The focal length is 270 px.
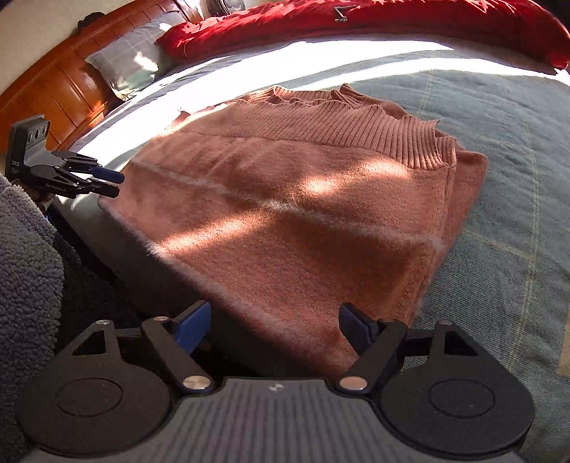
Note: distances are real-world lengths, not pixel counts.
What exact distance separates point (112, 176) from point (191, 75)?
0.70 meters

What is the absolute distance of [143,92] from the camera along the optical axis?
3.178 ft

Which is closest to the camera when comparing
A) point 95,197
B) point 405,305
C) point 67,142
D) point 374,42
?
point 405,305

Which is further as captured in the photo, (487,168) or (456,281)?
(487,168)

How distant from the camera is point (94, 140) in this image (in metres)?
0.75

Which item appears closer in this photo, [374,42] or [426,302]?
[426,302]

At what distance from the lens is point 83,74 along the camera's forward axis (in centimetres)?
87.4

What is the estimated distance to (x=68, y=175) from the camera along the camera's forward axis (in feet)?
0.86

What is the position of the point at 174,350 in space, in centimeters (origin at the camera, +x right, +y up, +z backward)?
(-3.0, -3.1, -7.0)

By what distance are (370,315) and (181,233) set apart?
0.19 meters

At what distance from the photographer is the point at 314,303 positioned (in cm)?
17.6

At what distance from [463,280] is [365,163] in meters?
0.12

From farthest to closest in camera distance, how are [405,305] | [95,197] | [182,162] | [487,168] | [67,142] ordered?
[67,142], [95,197], [182,162], [487,168], [405,305]

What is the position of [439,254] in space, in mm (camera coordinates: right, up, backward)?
(108, -6, -151)

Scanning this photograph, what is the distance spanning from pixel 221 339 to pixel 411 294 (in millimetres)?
141

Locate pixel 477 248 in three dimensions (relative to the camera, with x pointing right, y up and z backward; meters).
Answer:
(0.159, -0.003, -0.165)

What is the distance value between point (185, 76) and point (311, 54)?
0.55m

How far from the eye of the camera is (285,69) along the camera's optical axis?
0.50 meters

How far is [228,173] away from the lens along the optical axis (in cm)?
26.8

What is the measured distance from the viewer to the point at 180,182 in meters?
0.30

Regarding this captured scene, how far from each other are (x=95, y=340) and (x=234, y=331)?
0.411 ft

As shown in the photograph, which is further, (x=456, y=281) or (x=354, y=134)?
(x=354, y=134)

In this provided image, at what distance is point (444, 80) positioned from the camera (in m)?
0.31
